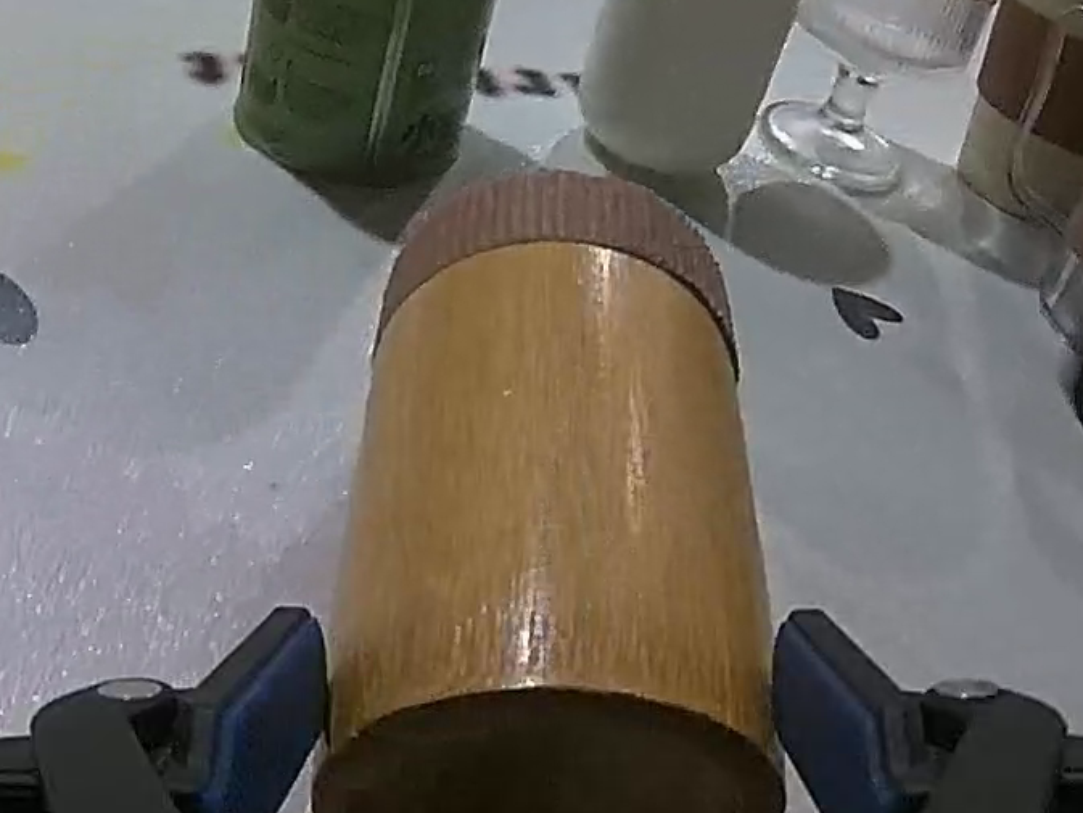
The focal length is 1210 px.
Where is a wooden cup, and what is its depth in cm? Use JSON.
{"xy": [549, 631], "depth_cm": 12.6}
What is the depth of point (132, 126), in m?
0.34
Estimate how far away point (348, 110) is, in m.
0.33
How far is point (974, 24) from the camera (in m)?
0.40
